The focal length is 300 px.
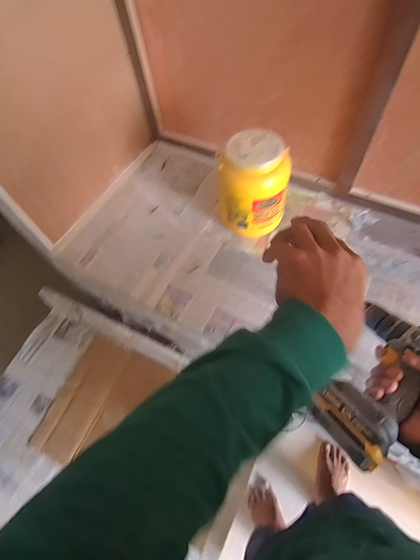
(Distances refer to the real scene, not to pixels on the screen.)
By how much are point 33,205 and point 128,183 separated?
274mm

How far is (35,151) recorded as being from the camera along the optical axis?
2.184ft

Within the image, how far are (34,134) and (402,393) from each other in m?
0.82

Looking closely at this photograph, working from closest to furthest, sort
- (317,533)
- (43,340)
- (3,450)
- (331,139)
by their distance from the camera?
(317,533) < (331,139) < (3,450) < (43,340)

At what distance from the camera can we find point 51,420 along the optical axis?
0.86 meters

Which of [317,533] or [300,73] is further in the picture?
[300,73]

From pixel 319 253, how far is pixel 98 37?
748 mm

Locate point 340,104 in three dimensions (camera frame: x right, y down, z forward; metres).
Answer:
(0.277, -0.373, 0.646)

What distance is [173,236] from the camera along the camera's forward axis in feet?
2.62

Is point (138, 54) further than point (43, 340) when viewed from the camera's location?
No

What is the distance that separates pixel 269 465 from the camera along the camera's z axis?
1162 mm

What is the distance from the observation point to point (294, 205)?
2.735 ft

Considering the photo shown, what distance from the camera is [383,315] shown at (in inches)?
20.25

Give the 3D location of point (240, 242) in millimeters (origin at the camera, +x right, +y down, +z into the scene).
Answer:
(81, -97, 794)

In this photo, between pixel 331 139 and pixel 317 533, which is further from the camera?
pixel 331 139

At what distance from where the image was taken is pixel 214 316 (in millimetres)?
684

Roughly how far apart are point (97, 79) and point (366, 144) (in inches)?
24.89

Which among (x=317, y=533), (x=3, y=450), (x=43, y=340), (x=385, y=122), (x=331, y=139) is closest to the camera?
(x=317, y=533)

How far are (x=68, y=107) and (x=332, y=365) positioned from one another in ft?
2.50

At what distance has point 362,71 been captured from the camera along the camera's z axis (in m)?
0.57

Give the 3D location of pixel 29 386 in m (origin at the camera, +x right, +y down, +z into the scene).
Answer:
(-0.541, 0.319, 0.911)

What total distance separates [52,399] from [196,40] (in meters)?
1.02

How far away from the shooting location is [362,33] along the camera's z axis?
0.53m
